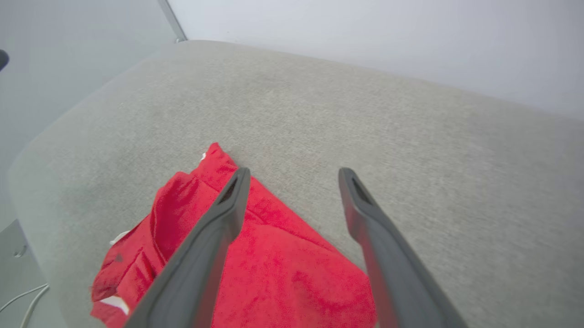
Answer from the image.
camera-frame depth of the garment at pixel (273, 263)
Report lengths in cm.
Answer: Estimated at 17.2 cm.
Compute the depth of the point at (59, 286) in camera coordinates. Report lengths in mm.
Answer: Roughly 220 mm.
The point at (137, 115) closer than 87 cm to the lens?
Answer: Yes.
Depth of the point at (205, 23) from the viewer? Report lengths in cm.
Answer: It's about 76.8 cm away.
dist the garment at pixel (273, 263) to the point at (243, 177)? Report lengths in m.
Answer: I get 0.103 m.
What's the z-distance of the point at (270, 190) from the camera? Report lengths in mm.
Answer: Somewhere near 234 mm.
